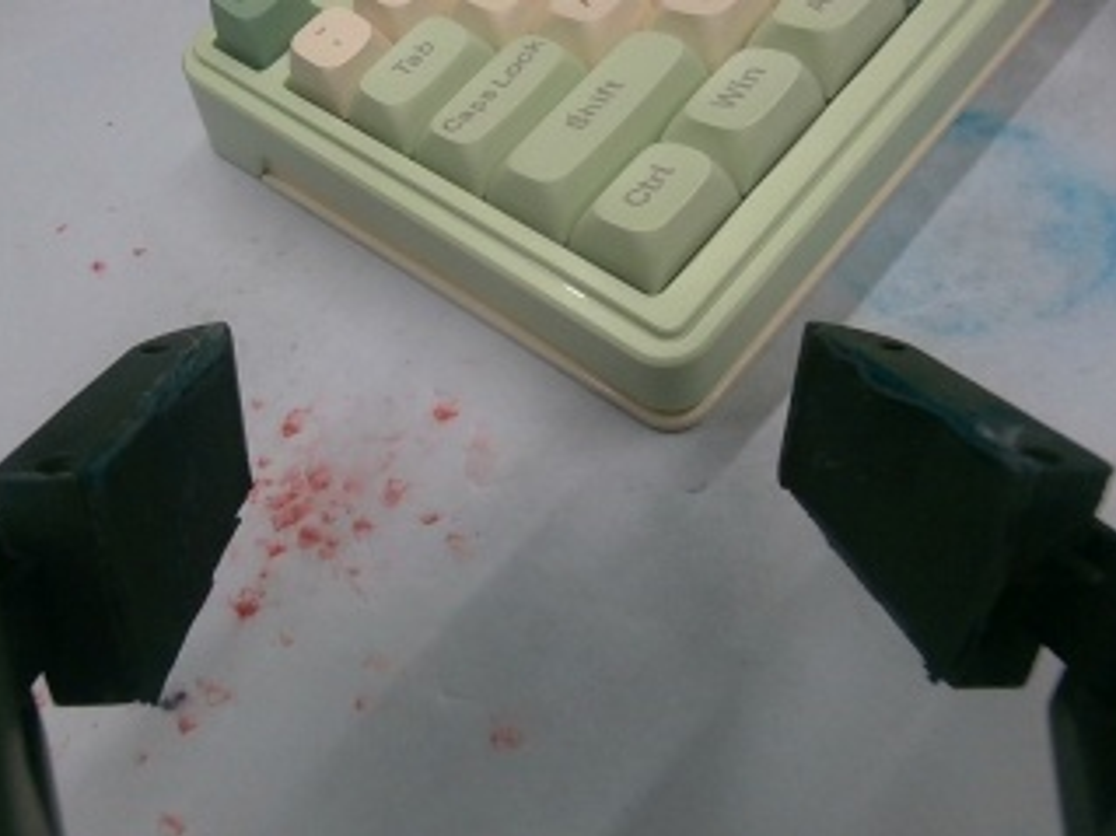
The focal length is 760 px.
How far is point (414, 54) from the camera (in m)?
0.144
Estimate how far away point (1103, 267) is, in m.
0.121
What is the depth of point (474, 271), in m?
0.137
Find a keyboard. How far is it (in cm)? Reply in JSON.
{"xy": [617, 162], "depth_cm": 12.5}
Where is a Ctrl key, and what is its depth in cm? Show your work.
Location: (659, 211)
Opposite edges: (610, 267), (705, 159)
Size in the image = √((705 - 610)² + (267 - 159)²) = 144 px
Physical size ≈ 2.2 cm
Distance from the camera = focal length × physical size / size in the image = 760 × 2.2 / 144 = 11.6 cm
